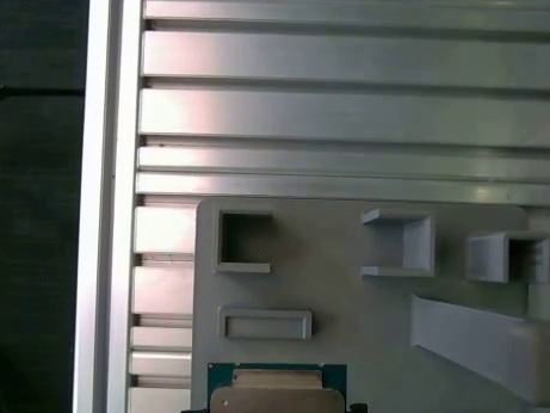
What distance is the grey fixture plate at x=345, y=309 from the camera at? 12.0 inches.
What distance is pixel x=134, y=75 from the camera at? 12.6 inches.
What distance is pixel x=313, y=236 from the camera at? 12.2 inches.
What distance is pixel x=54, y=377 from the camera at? 42.8 inches.
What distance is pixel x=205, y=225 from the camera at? 12.1 inches.
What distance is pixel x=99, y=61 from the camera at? 12.6 inches.
